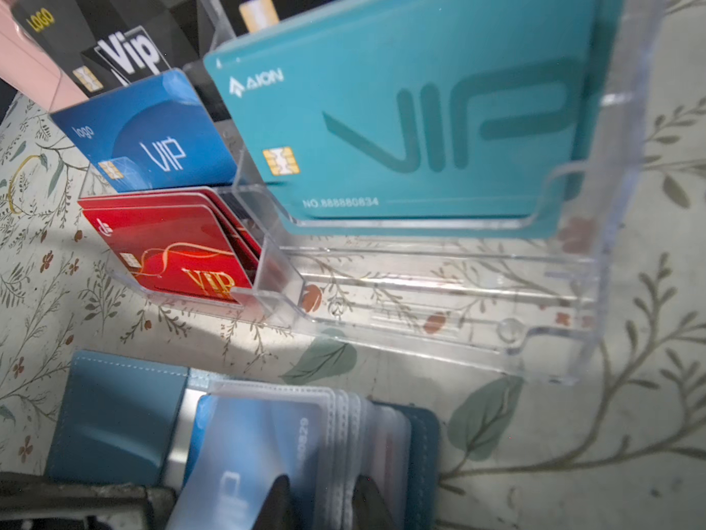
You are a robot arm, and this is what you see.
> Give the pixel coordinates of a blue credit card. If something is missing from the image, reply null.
257,452
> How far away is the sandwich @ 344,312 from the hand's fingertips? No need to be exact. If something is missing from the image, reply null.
null
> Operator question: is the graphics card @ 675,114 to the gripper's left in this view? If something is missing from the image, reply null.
null
